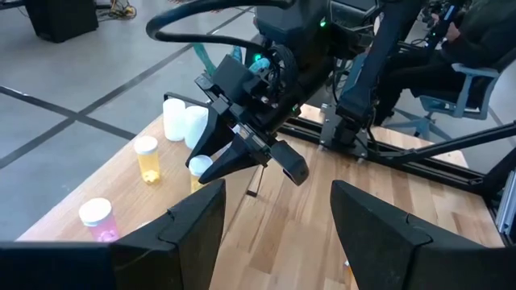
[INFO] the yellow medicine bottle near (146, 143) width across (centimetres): 2.3
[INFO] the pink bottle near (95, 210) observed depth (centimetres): 24.2
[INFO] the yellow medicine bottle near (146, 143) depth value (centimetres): 32.0
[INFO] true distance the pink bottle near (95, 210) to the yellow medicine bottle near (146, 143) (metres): 0.102
